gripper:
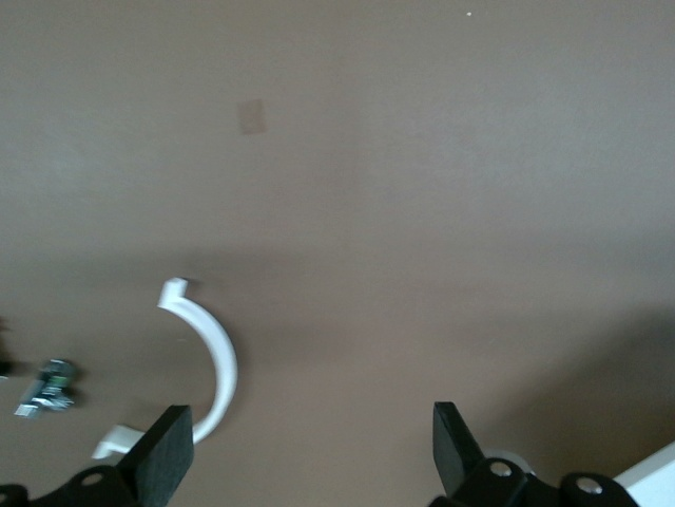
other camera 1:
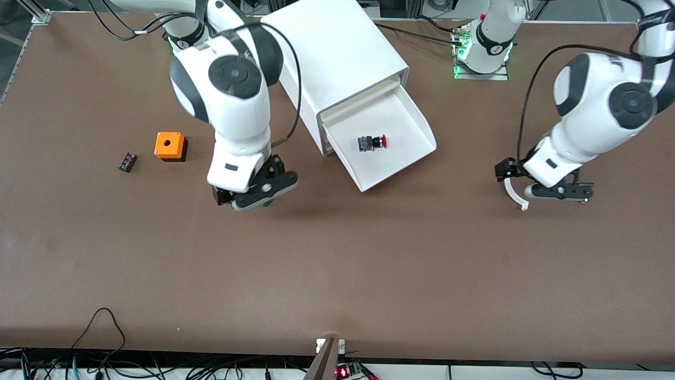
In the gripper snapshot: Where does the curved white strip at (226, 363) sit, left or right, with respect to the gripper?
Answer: For the curved white strip at (226, 363), it's left.
